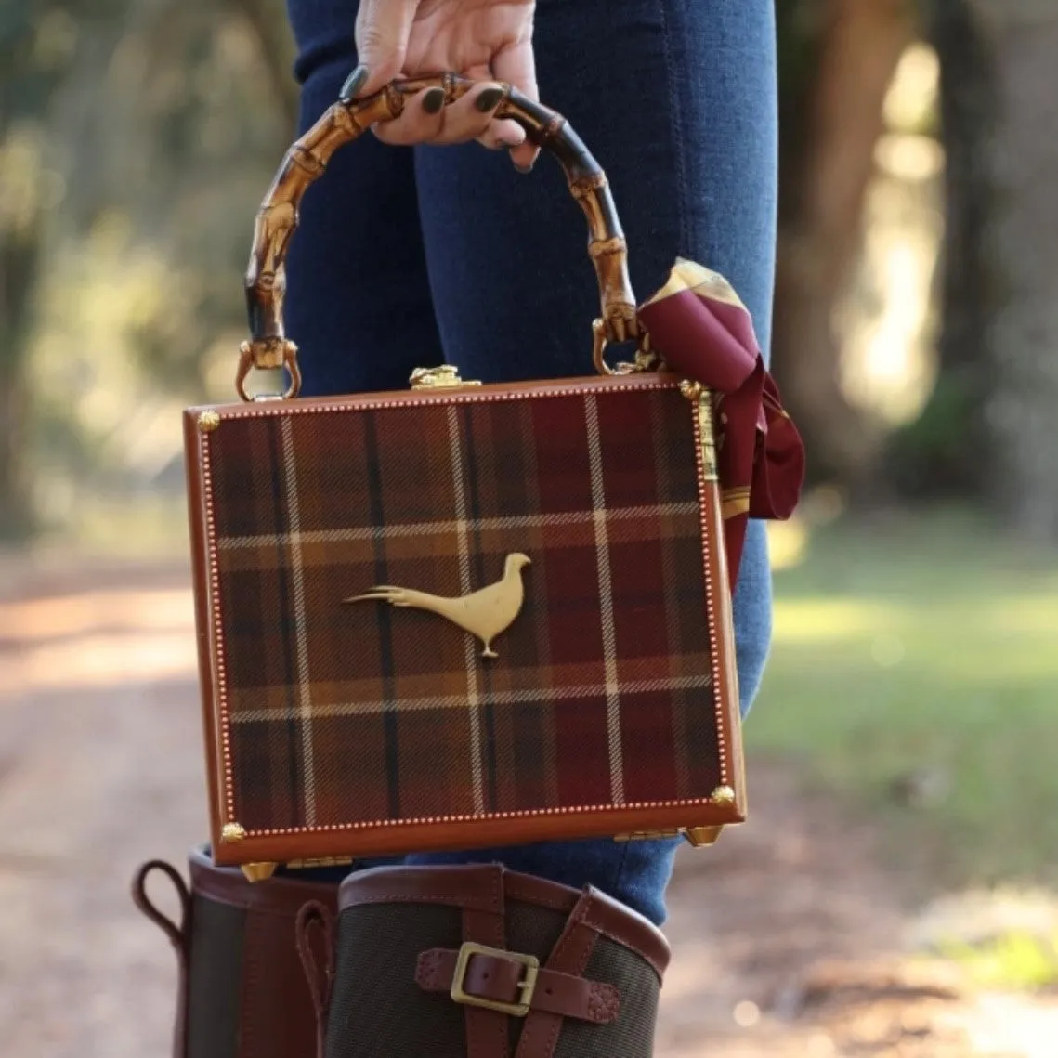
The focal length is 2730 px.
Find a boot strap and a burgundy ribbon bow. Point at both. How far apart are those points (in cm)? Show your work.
Boot strap: at (515, 984), depth ≈ 122.4 cm
Burgundy ribbon bow: at (744, 397), depth ≈ 117.3 cm
Offset in the image plane ≈ 27.9 cm
Depth offset = 122.4 − 117.3 = 5.1 cm
Total distance = √(offset in the image plane² + depth offset²) = √(27.9² + 5.1²) = 28.4 cm
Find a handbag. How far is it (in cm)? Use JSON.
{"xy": [471, 576], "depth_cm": 116.4}
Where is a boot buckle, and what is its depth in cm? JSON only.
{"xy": [491, 1003], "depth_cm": 121.9}
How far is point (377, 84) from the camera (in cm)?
119.8
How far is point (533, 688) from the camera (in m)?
1.166
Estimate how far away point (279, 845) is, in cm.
116.0
